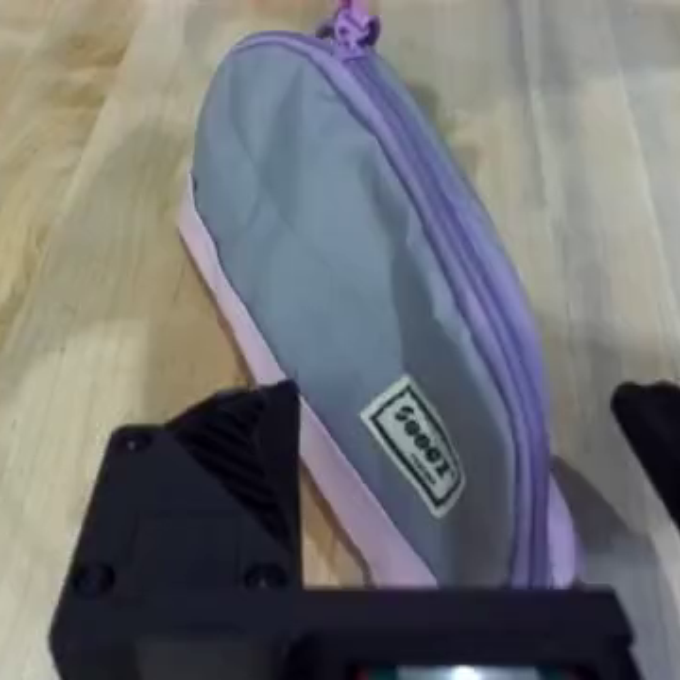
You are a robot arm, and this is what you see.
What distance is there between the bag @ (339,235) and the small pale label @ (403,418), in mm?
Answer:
62
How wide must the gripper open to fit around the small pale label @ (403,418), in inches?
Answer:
0.7
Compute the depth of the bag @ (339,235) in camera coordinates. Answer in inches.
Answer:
8.7
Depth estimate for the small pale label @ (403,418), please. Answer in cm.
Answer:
20.5
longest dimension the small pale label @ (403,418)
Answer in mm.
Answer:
37
